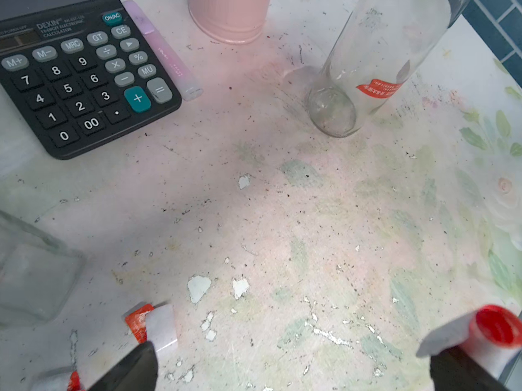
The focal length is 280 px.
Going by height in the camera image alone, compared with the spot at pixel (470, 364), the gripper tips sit higher.
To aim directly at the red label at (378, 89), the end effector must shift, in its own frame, up.
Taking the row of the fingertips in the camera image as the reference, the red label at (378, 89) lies above it.
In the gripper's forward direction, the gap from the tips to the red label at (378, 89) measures 20.2 cm.
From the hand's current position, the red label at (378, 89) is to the right.
